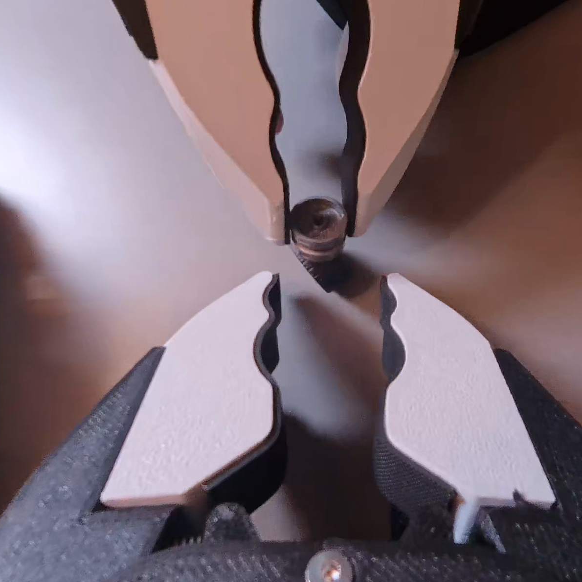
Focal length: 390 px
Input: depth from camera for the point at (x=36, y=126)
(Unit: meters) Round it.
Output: The camera is 0.18 m from the point at (x=36, y=126).
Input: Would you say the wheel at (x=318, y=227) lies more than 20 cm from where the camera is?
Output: no
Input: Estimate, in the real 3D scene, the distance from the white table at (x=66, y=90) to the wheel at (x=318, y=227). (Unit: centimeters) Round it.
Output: approx 14 cm
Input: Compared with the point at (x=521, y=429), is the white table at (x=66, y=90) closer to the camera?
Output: no
